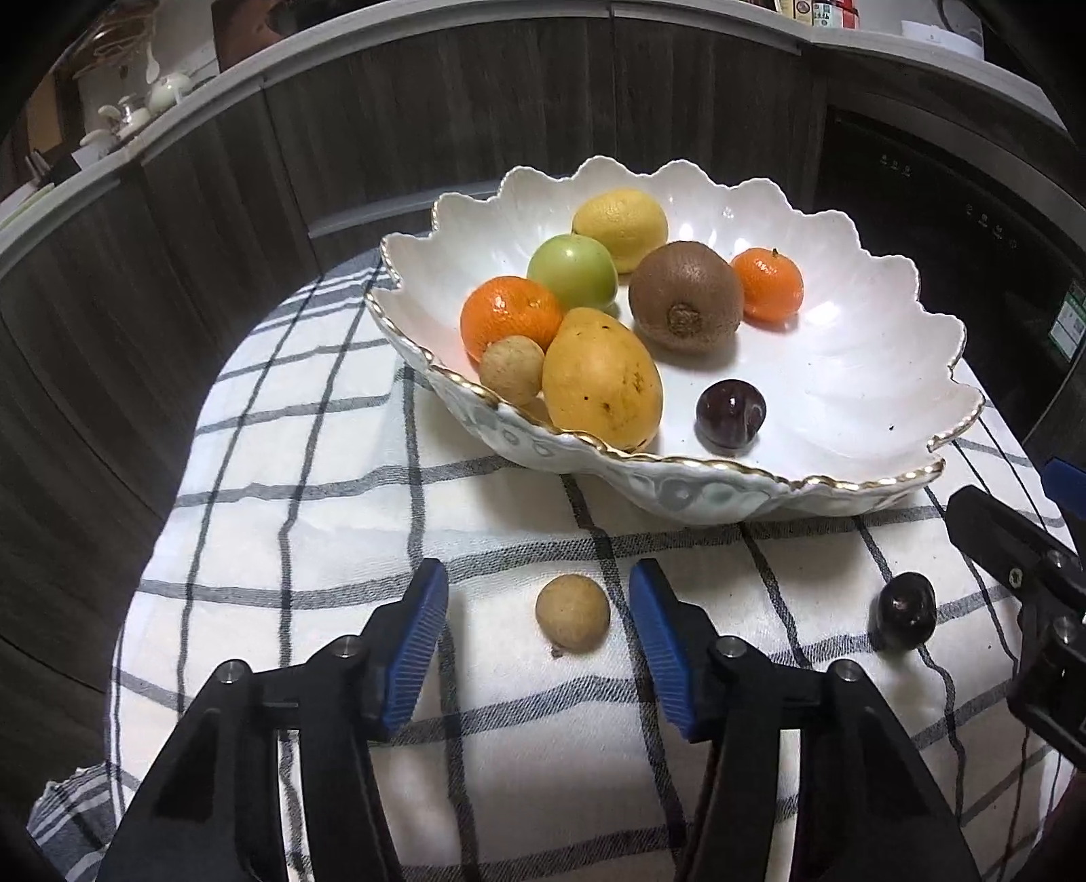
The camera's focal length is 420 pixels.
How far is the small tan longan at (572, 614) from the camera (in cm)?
12.3
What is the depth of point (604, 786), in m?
0.09
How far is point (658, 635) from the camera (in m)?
0.09
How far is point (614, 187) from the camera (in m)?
0.25
